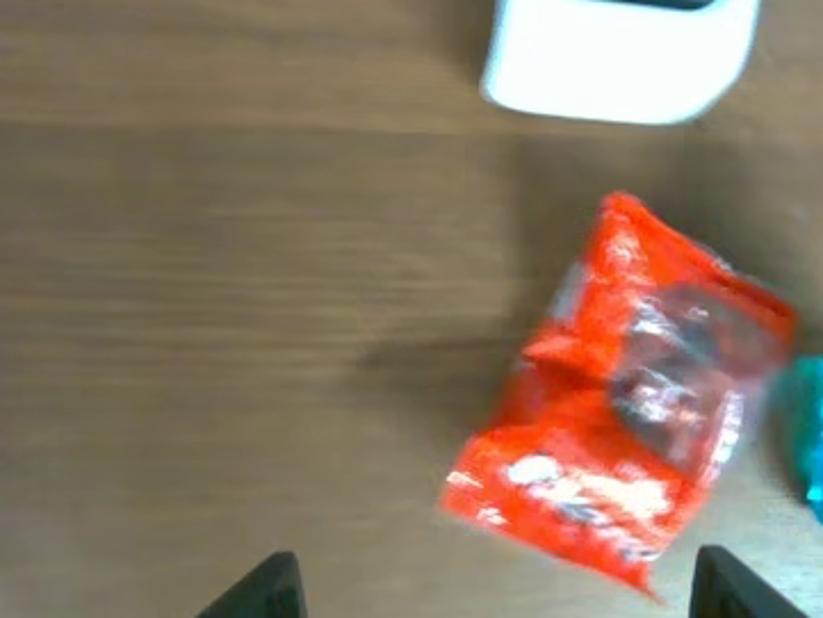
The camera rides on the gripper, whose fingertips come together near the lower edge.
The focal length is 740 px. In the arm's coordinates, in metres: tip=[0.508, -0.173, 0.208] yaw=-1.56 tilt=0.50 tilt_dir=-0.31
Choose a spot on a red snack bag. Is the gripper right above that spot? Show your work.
Red snack bag: pixel (650, 361)
Spot straight below the gripper: (412, 414)
Error right in the image ~ 0.089 m
Error up in the image ~ 0.025 m
Image right, in the arm's axes = (cos(yaw), sin(yaw)) = (cos(-1.56), sin(-1.56)) = (0.011, -1.000)
Image up, in the arm's axes = (-sin(yaw), cos(yaw)) = (1.000, 0.011)
Move = error right * image right + error up * image up = 0.089 * (0.011, -1.000) + 0.025 * (1.000, 0.011) = (0.026, -0.089) m
Goal = tip + move = (0.508, -0.173) + (0.026, -0.089) = (0.534, -0.262) m
Length of the move = sqrt(0.026**2 + (-0.089)**2) = 0.093 m
Lined up (within 0.02 m)? 0.093 >= 0.02, so no
